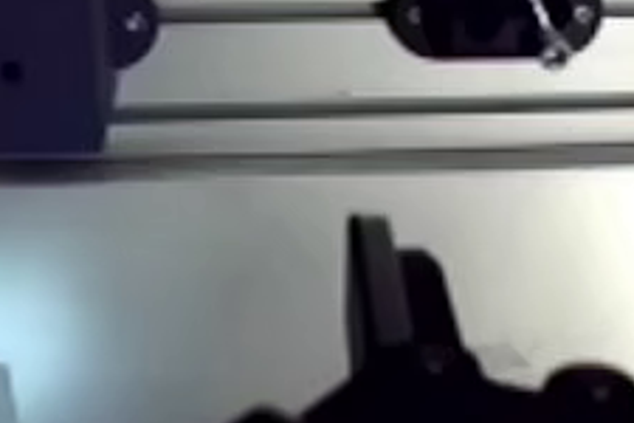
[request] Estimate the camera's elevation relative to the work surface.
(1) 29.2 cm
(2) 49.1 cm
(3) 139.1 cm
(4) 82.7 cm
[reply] (2) 49.1 cm
